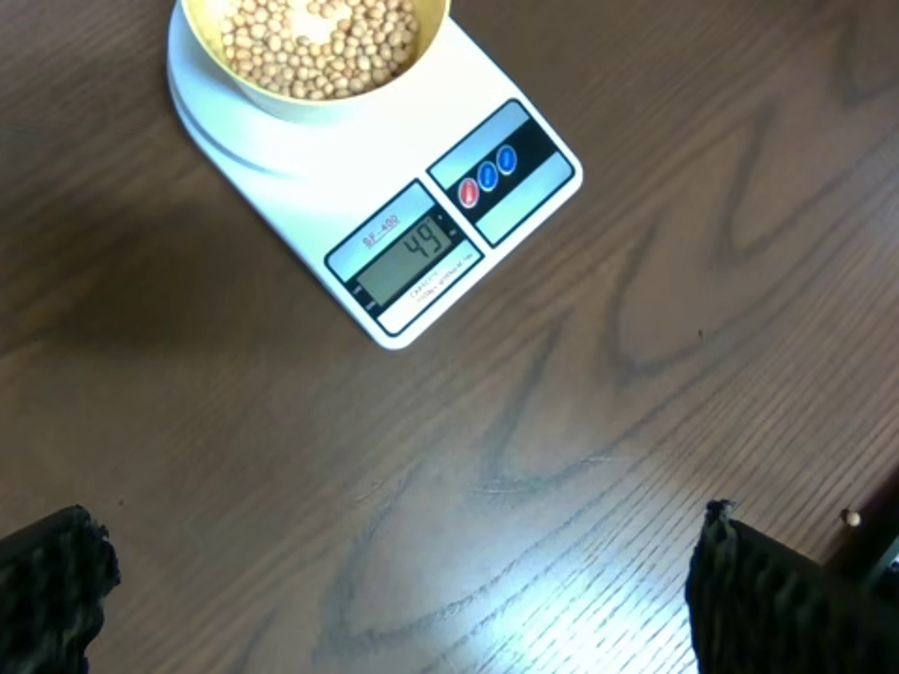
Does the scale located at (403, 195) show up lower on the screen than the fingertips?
no

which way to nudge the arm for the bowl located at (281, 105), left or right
left

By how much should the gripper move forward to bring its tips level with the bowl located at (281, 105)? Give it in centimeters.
21.5

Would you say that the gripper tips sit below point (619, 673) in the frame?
no

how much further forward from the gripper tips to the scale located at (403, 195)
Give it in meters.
0.251

